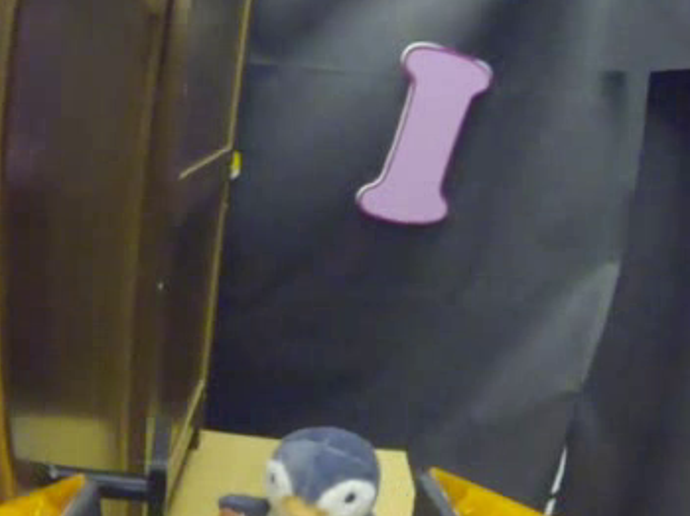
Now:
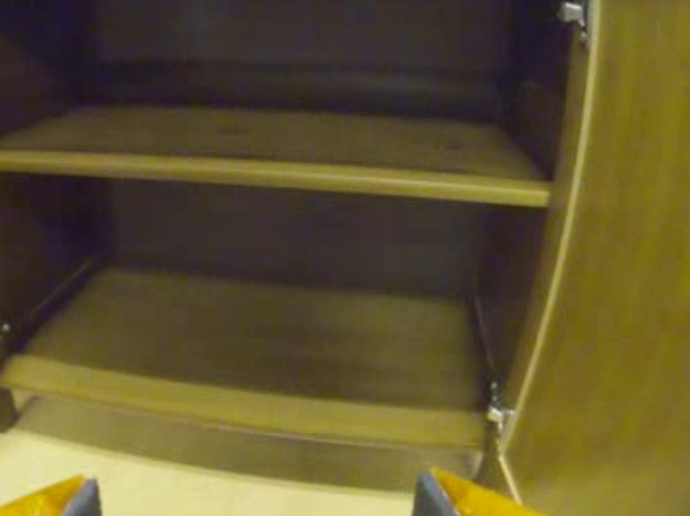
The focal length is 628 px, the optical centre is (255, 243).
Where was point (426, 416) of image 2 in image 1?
hidden
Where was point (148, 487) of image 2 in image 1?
out of view
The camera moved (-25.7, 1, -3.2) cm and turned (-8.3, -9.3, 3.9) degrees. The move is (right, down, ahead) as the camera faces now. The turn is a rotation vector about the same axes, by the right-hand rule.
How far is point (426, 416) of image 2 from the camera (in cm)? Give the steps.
Match in image 1: hidden, so can't triangulate
Estimated depth ~ 62.1 cm
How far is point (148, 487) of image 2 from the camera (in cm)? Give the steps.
Match in image 1: out of view, so can't triangulate
Estimated depth ~ 62.9 cm
